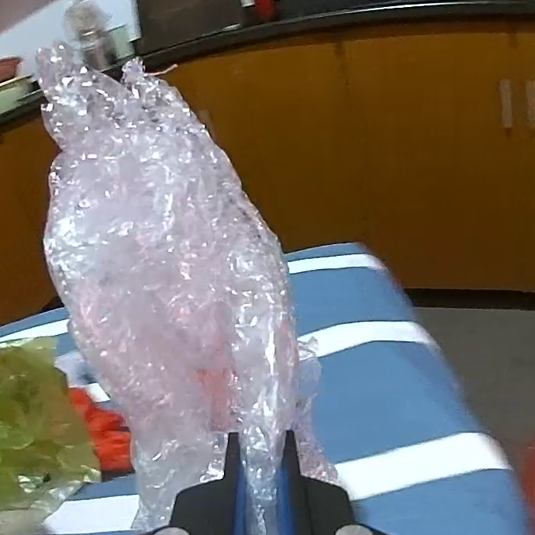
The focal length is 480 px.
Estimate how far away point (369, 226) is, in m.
1.131
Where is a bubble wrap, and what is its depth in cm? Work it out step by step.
Location: (170, 274)
Opposite edges: (91, 367), (291, 300)
Apparent size = √((291 - 91)² + (367 - 300)²) = 211 px
Actual size ≈ 5.2 cm
Distance from the camera = focal length · actual size / apparent size = 480 · 5.2 / 211 = 11.8 cm
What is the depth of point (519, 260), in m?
1.038
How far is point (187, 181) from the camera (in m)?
0.108
